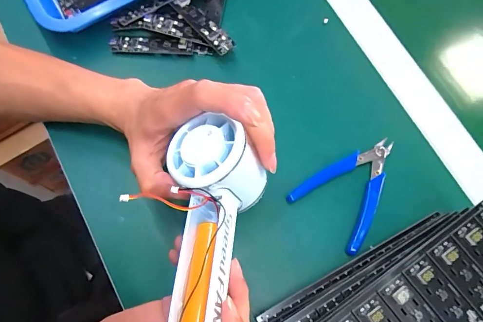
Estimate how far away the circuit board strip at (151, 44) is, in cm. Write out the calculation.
Edges: (109, 43), (193, 47)
Actual span ≈ 9.4 cm
Span in pixels = √((193 − 109)² + (47 − 43)²) = 84 px
Focal length ≈ 340 px
Depth = focal length × actual span / span in pixels = 340 × 9.4 / 84 = 38.0 cm
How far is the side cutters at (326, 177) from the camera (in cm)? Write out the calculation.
Edges: (386, 139), (349, 255)
Actual span ≈ 12.1 cm
Span in pixels = √((386 − 349)² + (255 − 139)²) = 122 px
Depth = focal length × actual span / span in pixels = 340 × 12.1 / 122 = 33.7 cm
